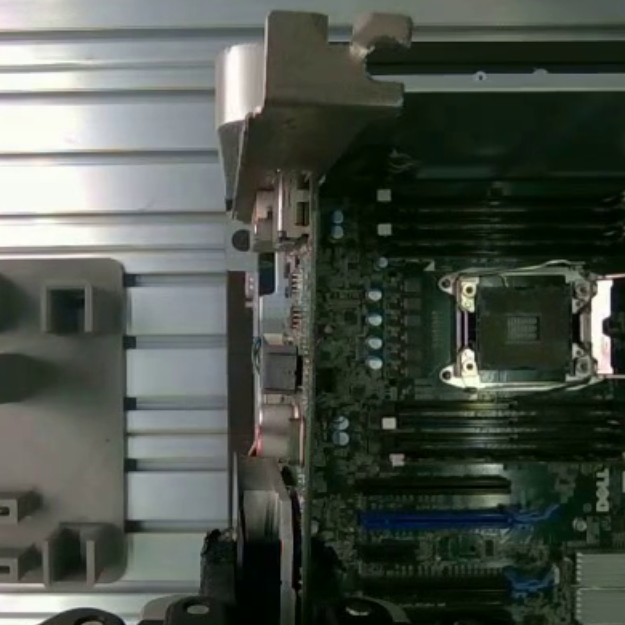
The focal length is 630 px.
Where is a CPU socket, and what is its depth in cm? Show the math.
Location: (521, 329)
Edge pixels: (455, 326), (588, 326)
Apparent size = 588 − 455 = 133 px
Real size ≈ 7.9 cm
Depth = focal length × real size ÷ apparent size = 630 × 7.9 ÷ 133 = 37.4 cm
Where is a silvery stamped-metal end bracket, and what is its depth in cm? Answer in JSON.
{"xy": [297, 96], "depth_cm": 10.8}
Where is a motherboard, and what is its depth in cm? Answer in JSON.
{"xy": [529, 361], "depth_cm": 38.3}
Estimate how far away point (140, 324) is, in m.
0.41
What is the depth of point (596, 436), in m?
0.38
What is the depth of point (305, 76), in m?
0.11
